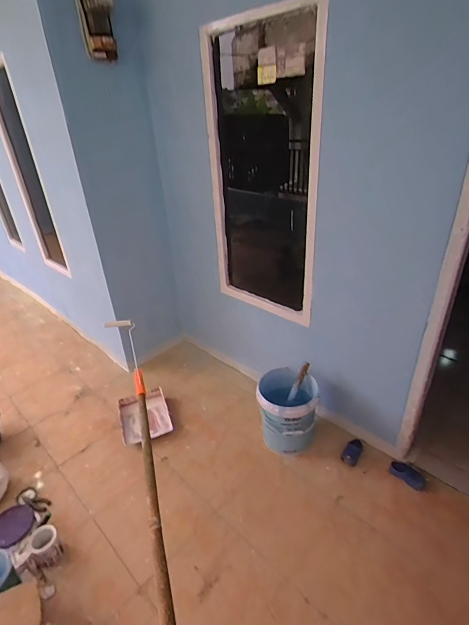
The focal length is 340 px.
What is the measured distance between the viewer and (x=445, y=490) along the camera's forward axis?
1.589 metres

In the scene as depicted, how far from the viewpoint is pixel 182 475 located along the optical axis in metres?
1.735

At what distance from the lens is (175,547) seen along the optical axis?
1489 millimetres

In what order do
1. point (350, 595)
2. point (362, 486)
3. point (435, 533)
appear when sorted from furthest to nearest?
1. point (362, 486)
2. point (435, 533)
3. point (350, 595)

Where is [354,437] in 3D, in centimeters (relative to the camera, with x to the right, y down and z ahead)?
(66.5, 69.1, 190.5)

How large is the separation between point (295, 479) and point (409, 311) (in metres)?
0.980

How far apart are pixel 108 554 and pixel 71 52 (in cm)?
252.1

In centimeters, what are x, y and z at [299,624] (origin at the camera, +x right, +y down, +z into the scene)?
(22.7, 109.9, 121.2)

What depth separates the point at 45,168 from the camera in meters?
2.151

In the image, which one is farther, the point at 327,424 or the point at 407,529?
the point at 327,424

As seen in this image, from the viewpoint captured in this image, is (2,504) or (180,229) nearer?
(2,504)

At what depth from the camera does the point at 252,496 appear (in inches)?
64.25

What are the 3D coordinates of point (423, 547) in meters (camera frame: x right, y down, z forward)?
(0.774, 0.963, 1.410)

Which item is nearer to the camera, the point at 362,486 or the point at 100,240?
the point at 362,486

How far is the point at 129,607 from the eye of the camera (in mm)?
1297

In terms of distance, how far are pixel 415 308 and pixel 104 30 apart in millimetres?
1874

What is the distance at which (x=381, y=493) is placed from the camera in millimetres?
1604

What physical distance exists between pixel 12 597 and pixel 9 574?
11.0 centimetres

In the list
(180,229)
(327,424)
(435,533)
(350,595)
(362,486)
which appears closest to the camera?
(350,595)

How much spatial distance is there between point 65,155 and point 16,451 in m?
1.667

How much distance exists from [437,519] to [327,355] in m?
0.831

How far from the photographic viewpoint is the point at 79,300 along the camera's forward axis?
2.641m

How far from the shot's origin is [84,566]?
1418 millimetres
